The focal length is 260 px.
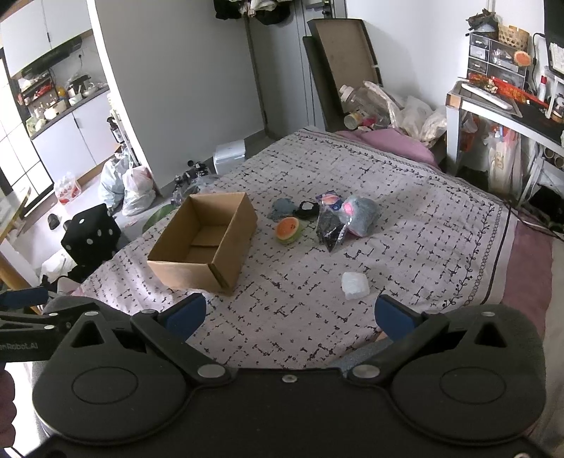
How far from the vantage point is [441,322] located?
7.4cm

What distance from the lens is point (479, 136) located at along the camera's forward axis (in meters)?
0.79

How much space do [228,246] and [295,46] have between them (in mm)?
1343

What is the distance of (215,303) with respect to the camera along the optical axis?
0.46 m

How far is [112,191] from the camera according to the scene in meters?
1.46

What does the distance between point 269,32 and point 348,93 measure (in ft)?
2.91

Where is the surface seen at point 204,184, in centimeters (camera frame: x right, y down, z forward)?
(-48.3, -27.7, 143.1)

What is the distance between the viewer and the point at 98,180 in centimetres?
195.3

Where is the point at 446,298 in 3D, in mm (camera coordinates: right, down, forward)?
(266, 112, 381)

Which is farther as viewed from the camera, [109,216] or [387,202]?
[109,216]

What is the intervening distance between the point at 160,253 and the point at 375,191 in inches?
19.78

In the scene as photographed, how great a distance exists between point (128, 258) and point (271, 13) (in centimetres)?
134.5

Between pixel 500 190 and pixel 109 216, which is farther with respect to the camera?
pixel 109 216

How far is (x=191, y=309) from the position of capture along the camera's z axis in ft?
0.37

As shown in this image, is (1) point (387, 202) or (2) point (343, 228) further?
(1) point (387, 202)

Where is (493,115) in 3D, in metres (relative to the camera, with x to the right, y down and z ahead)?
(0.493, -0.283, 0.446)

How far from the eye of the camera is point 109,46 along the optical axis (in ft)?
2.79

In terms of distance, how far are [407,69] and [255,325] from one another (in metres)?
1.15

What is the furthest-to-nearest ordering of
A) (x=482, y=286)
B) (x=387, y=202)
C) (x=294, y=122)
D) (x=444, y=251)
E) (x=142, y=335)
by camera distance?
(x=294, y=122)
(x=387, y=202)
(x=444, y=251)
(x=482, y=286)
(x=142, y=335)

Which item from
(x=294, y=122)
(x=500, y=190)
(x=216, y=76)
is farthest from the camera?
(x=294, y=122)

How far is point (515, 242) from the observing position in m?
0.43

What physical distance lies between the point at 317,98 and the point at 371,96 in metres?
0.63

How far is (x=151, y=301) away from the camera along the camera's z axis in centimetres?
48.1
